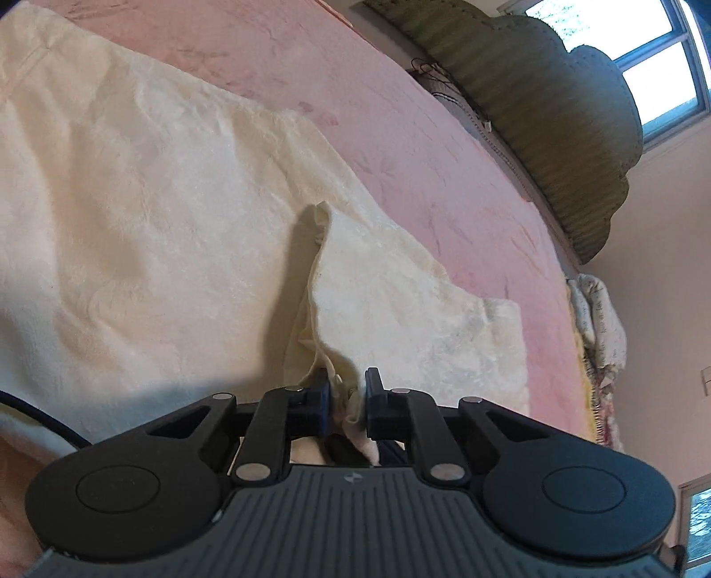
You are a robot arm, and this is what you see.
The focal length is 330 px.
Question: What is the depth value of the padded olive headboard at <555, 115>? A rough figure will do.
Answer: 1161 mm

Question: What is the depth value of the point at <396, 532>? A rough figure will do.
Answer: 46 mm

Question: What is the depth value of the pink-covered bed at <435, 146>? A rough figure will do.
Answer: 464 mm

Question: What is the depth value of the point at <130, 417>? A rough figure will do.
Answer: 98 mm

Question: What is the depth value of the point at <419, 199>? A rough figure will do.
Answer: 356 mm

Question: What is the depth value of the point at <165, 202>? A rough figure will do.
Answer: 139 mm

